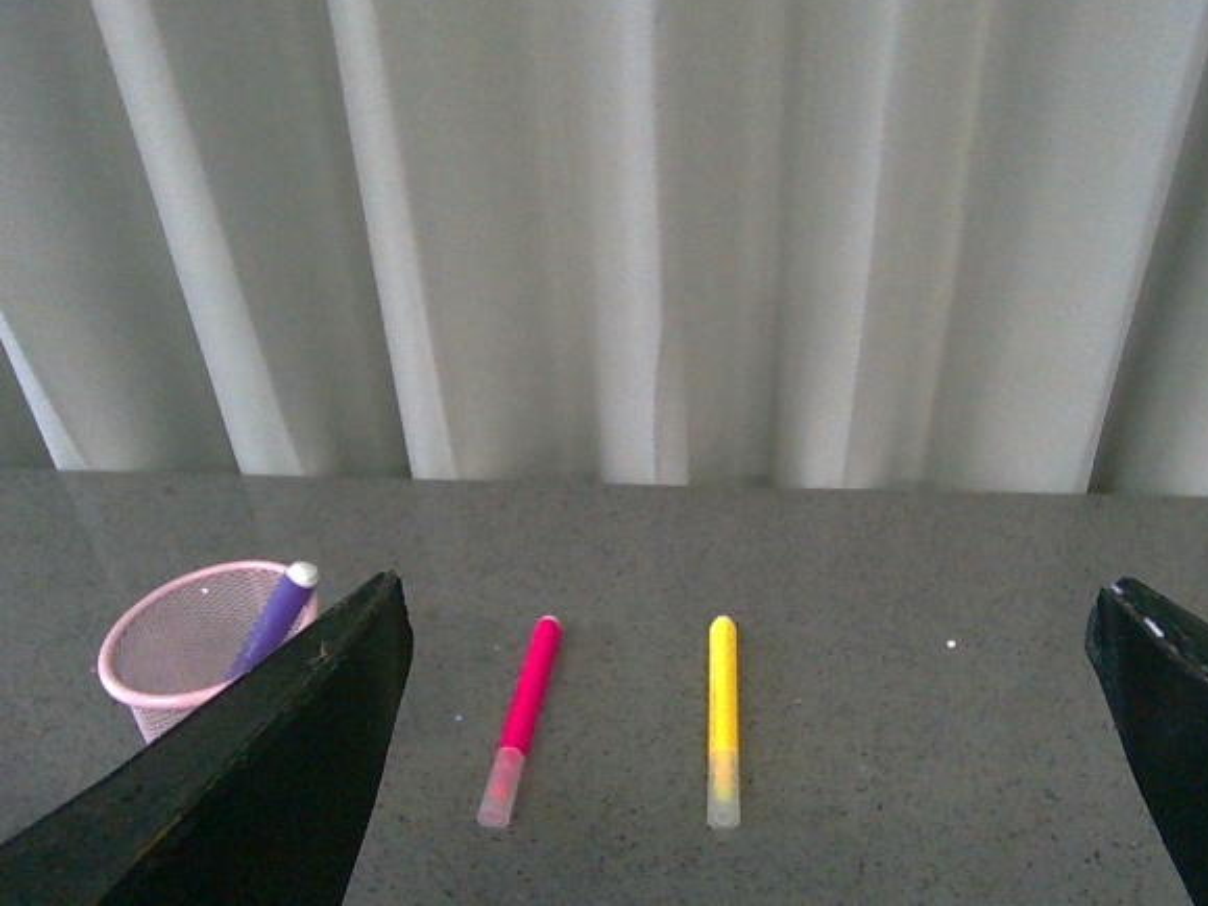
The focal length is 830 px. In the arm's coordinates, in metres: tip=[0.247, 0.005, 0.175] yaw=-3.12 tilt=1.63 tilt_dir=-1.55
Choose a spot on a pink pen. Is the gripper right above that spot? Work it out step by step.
Pink pen: pixel (497, 800)
Spot straight below the gripper: below the image
Offset right in the image ≈ -0.101 m
Offset up in the image ≈ 0.194 m
Image right, in the arm's axes = (cos(yaw), sin(yaw)) = (cos(-3.12), sin(-3.12)) = (-1.000, -0.022)
Image up, in the arm's axes = (-sin(yaw), cos(yaw)) = (0.022, -1.000)
Move = offset right × image right + offset up × image up = -0.101 × (-1.000, -0.022) + 0.194 × (0.022, -1.000) = (0.105, -0.192) m
Target = tip + move = (0.247, 0.005) + (0.105, -0.192) = (0.352, -0.187) m
Length of the move = √(0.105² + (-0.192)²) = 0.219 m
Lined up (within 0.02 m)? 0.219 ≥ 0.02, so no
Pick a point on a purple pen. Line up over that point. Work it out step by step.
Purple pen: pixel (299, 581)
Spot straight below the gripper: below the image
Offset right in the image ≈ -0.179 m
Offset up in the image ≈ 0.217 m
Image right, in the arm's axes = (cos(yaw), sin(yaw)) = (cos(-3.12), sin(-3.12)) = (-1.000, -0.022)
Image up, in the arm's axes = (-sin(yaw), cos(yaw)) = (0.022, -1.000)
Move = offset right × image right + offset up × image up = -0.179 × (-1.000, -0.022) + 0.217 × (0.022, -1.000) = (0.184, -0.213) m
Target = tip + move = (0.247, 0.005) + (0.184, -0.213) = (0.431, -0.208) m
Length of the move = √(0.184² + (-0.213)²) = 0.281 m
Lined up before moving (within 0.02 m)? 0.281 ≥ 0.02, so no
